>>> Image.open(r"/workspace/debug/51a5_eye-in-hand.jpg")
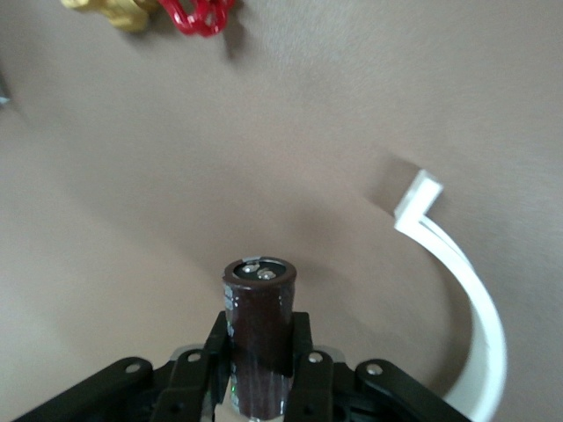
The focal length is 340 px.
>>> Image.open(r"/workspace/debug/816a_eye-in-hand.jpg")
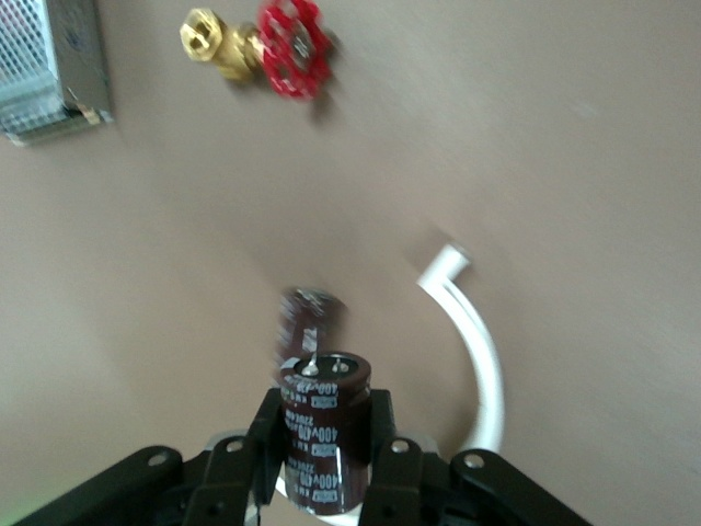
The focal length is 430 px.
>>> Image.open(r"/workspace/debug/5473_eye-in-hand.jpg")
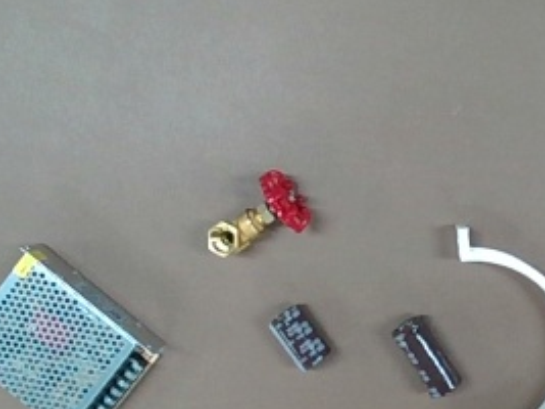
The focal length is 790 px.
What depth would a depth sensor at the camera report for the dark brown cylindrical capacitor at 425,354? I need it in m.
0.593m.
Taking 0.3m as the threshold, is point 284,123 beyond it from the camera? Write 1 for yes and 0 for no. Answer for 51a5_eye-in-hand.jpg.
0
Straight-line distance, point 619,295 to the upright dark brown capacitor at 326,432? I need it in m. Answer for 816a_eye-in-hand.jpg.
0.164m.
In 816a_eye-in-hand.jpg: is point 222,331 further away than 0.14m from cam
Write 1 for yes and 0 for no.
1
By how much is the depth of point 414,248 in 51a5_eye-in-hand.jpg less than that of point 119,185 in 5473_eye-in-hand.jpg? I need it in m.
0.475m.
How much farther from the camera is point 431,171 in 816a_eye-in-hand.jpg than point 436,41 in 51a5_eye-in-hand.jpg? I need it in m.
0.081m.
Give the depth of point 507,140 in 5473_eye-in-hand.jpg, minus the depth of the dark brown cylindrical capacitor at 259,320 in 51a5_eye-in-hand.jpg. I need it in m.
0.474m.
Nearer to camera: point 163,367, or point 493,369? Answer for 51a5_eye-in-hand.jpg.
Point 163,367.
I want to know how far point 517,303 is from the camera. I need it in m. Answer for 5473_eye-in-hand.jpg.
0.608m.
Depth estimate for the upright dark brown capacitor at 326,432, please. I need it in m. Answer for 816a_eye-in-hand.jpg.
0.133m.
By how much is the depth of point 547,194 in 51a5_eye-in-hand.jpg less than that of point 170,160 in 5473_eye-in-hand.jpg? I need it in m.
0.490m.
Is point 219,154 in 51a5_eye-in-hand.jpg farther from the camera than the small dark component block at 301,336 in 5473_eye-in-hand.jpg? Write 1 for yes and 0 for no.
0
